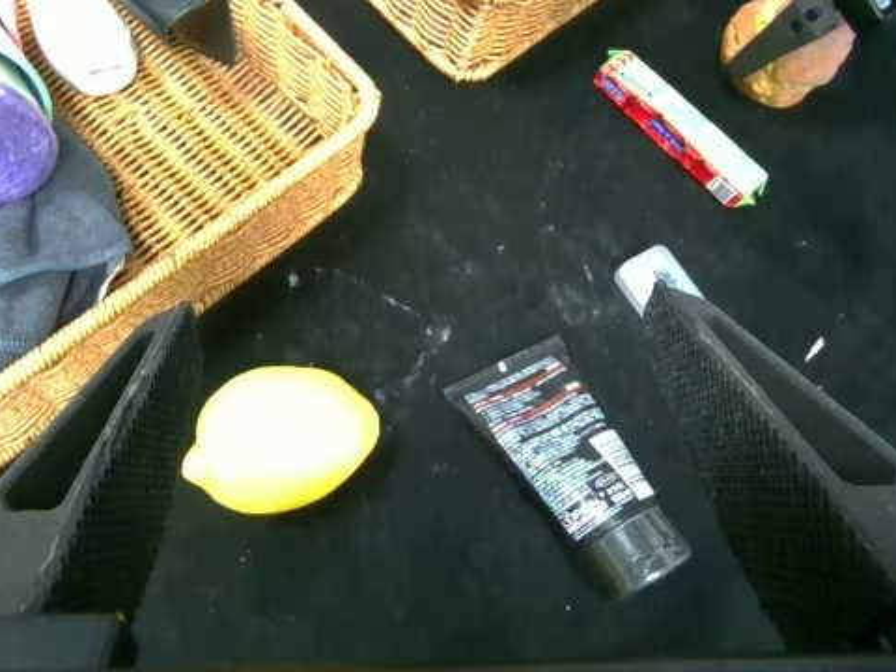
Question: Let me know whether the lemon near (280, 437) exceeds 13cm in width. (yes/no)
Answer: No.

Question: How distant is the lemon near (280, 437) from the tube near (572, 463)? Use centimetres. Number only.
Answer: 14.2

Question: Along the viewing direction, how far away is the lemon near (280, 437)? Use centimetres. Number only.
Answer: 25.7

